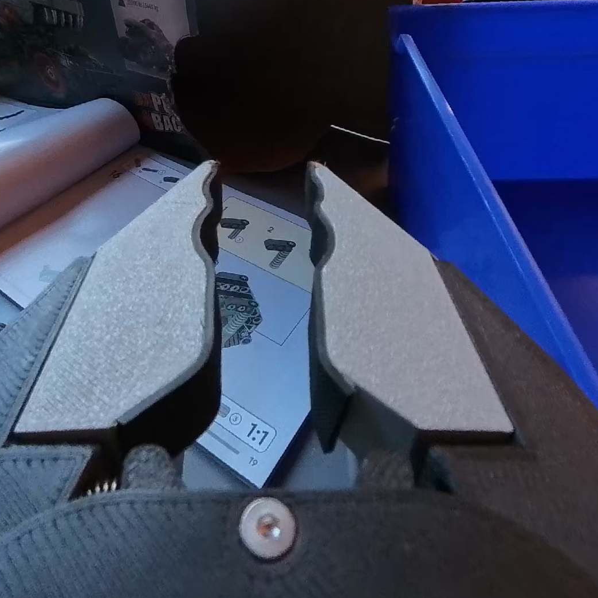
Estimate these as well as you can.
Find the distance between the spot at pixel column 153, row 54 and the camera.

~9.2 in

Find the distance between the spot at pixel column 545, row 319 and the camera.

~3.9 in

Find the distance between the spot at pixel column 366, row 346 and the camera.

~3.1 in

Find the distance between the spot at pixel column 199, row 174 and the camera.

~4.6 in

